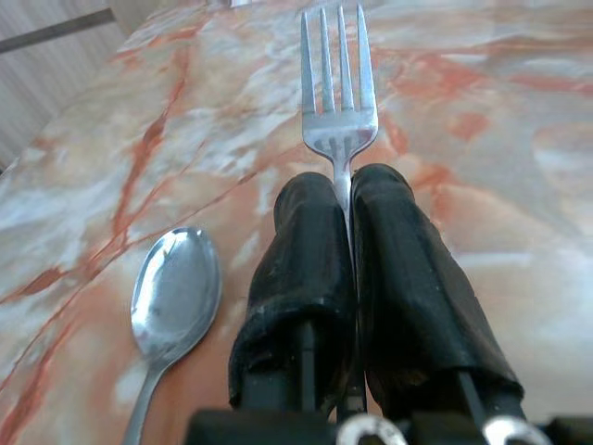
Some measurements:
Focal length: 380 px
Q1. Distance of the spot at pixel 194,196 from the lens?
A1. approximately 222 mm

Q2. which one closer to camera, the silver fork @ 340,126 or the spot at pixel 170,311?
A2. the silver fork @ 340,126

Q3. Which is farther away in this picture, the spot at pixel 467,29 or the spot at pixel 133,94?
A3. the spot at pixel 133,94

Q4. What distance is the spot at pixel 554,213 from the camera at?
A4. approximately 153 mm

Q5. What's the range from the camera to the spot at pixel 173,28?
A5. approximately 497 mm

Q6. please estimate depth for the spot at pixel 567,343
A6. approximately 117 mm

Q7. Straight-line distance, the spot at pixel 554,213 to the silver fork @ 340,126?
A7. approximately 102 mm

